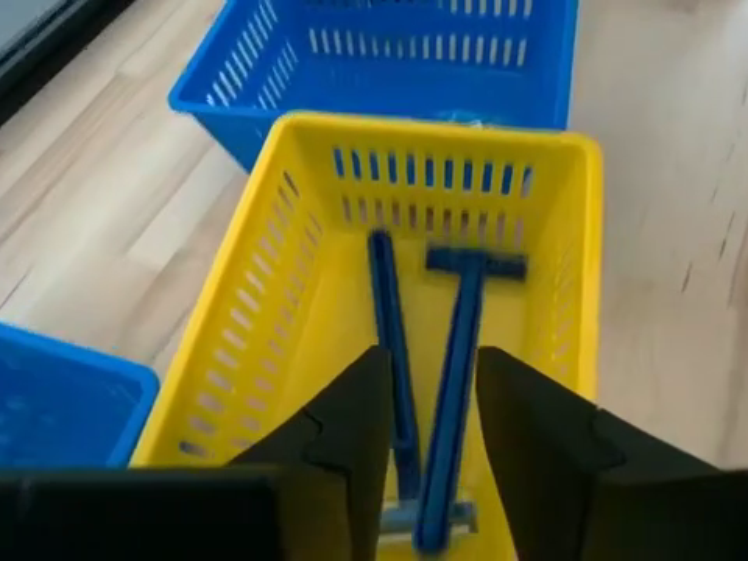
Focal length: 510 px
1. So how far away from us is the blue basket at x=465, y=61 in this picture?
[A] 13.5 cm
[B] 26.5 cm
[B]
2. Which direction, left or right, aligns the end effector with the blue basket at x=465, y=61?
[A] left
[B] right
[B]
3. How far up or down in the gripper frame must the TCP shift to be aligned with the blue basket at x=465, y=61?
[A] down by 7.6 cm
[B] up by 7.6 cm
[B]
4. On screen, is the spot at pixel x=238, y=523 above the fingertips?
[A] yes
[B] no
[B]
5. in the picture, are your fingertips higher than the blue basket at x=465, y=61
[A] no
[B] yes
[A]
